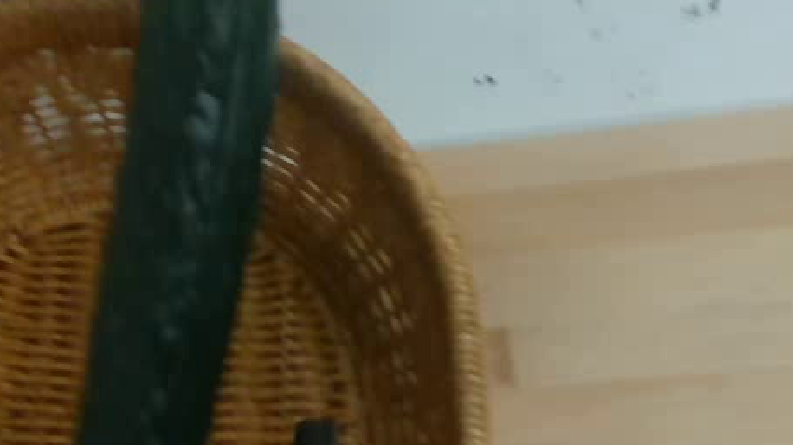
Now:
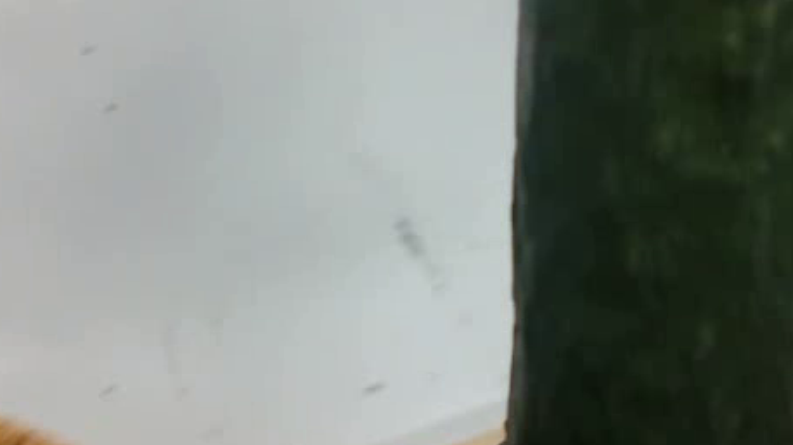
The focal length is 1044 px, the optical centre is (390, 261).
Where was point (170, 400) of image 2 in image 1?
hidden
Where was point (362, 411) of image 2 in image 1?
[468, 100]
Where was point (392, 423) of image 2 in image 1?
[497, 118]
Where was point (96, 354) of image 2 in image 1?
out of view
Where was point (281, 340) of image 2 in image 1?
[398, 18]
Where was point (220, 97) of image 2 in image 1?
out of view
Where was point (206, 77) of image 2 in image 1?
out of view
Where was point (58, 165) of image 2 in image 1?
out of view
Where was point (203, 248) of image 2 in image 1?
out of view
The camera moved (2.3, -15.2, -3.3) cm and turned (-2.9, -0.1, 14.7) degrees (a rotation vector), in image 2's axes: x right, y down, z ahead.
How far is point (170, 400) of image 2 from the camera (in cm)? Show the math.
In image 1: hidden, so can't triangulate
Depth by eye ≈ 45.6 cm
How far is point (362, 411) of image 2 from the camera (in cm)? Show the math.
In image 1: (468, 100)
Lens distortion: small
Without the rotation = (468, 100) rotated by (2.9, 0.1, -14.7) degrees = (420, 31)
Disparity in y = 31 − 411 = -380 px
Pixels from centre = 31 − 261 = -230 px
Depth = (focal length × move down − pixels from centre × move ahead) / disparity = (1044 × (-15.2) − (-230) × (-3.3)) / (-380) = (-15868.8 − 759) / (-380) = -16627.8 / (-380) = 43.8 cm
